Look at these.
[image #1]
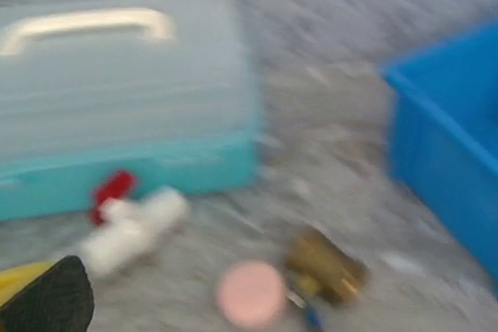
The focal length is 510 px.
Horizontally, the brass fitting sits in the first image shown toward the right.
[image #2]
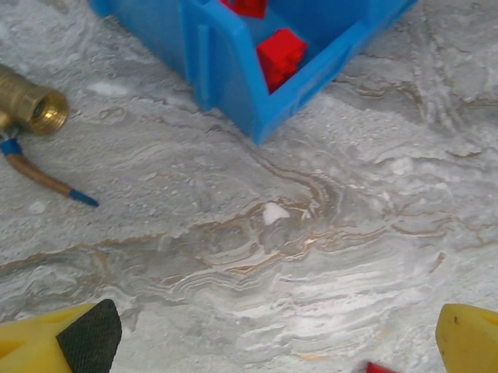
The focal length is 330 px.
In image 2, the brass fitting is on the left.
